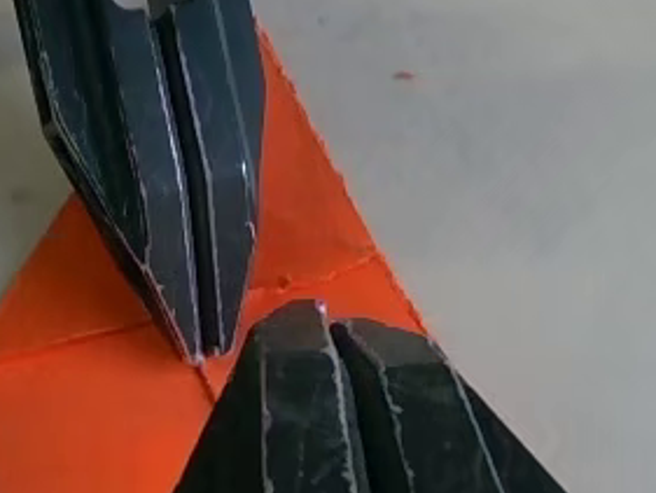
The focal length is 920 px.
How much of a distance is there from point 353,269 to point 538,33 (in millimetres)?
79

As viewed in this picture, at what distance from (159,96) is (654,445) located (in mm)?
101

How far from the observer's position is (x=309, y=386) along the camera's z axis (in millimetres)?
75

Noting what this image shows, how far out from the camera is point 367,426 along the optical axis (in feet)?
0.242

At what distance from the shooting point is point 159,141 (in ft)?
0.425

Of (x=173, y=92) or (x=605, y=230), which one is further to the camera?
(x=605, y=230)

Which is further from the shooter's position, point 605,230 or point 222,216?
point 605,230

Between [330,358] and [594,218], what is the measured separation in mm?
114

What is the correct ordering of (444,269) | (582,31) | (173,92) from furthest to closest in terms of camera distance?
(582,31)
(444,269)
(173,92)

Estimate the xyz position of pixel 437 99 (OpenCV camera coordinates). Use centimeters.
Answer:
(2.2, -2.9, 18.4)

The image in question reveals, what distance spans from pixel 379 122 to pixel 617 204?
0.050m

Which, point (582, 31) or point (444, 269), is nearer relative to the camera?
point (444, 269)

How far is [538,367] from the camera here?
0.160 meters

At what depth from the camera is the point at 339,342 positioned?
0.281ft

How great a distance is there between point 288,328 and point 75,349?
6.6 centimetres

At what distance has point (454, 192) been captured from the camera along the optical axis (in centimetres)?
17.4

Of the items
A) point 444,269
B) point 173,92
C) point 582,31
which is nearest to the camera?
point 173,92

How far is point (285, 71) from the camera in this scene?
0.579 ft

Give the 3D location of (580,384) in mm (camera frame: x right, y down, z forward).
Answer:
(43, 24, 161)

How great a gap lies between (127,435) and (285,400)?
0.071m

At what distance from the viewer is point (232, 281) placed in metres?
0.136

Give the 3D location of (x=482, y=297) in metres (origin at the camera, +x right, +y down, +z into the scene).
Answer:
(0.027, 0.009, 0.164)

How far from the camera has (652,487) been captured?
155mm
